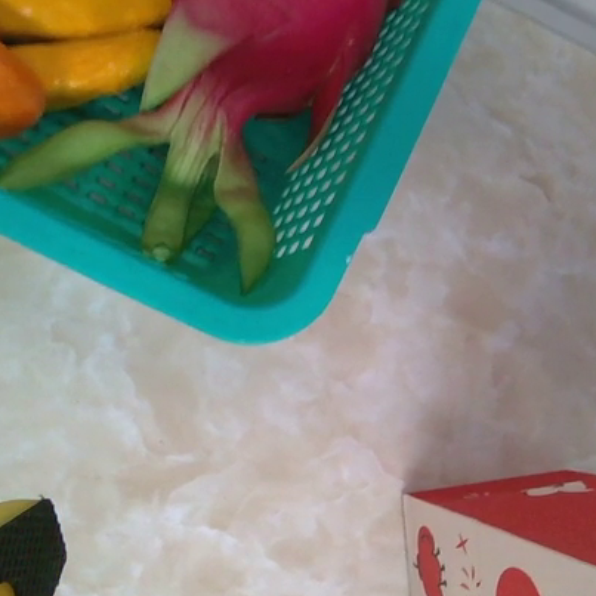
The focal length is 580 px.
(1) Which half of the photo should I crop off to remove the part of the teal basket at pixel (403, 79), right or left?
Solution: right
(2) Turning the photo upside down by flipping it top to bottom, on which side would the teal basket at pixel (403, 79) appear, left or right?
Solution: right
